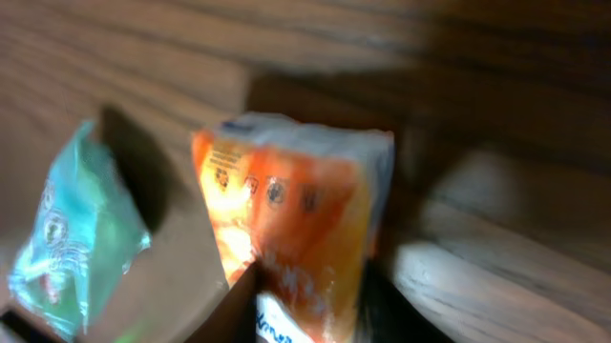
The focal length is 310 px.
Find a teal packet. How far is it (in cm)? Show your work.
Location: (72, 239)
Edge pixels: (40, 203), (128, 268)
Apparent size = sqrt((128 - 40)^2 + (268 - 203)^2) = 109 px
True size: about 4.5 cm
Depth = focal length * true size / apparent size = 310 * 4.5 / 109 = 12.8 cm
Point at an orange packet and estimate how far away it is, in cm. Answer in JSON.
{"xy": [297, 229], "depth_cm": 7.1}
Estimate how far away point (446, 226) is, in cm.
8.6
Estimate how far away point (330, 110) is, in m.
0.087
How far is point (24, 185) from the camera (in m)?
0.224
